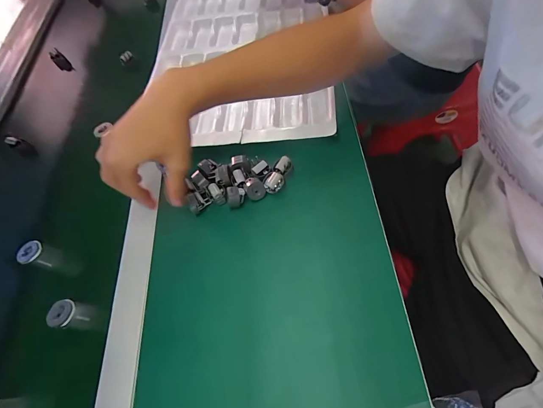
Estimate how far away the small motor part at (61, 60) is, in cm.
64.2
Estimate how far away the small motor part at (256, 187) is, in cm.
40.9
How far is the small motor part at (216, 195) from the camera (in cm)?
41.7
